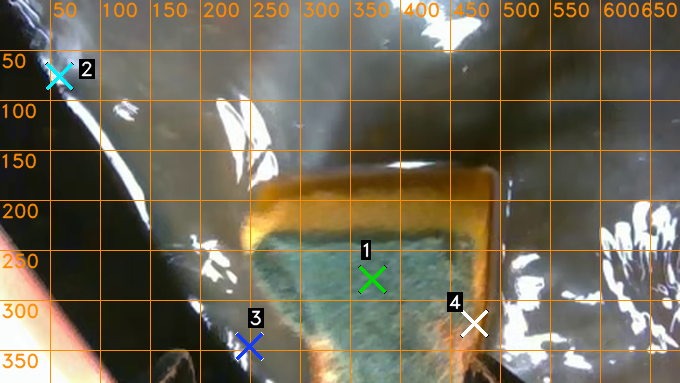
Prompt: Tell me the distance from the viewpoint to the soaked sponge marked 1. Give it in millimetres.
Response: Depth: 104mm.

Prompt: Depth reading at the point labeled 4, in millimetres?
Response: It's about 105mm away.

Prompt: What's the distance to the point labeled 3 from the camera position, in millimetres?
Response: Close to 161mm.

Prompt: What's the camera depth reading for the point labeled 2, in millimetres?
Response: That's 136mm.

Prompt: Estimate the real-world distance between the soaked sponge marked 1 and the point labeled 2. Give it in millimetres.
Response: 97mm or so.

